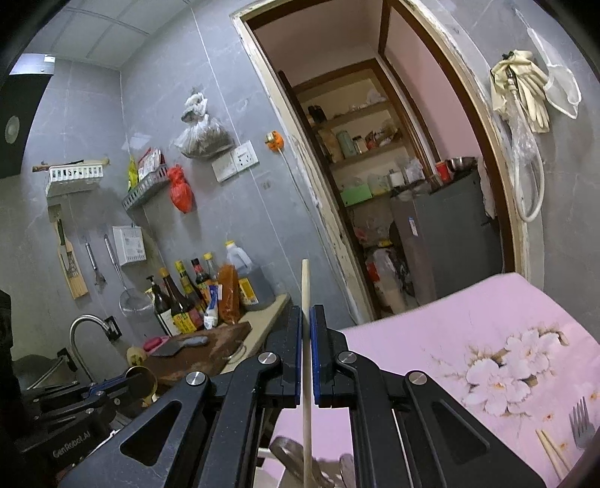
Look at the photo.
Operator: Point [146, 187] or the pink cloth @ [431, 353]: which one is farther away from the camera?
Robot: point [146, 187]
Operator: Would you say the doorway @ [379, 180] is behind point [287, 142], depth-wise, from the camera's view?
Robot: yes
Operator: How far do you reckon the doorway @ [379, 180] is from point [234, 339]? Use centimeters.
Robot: about 175.8 cm
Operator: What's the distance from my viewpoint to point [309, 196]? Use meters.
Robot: about 0.729 m
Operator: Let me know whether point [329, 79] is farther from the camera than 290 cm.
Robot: no
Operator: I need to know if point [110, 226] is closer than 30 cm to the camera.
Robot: no
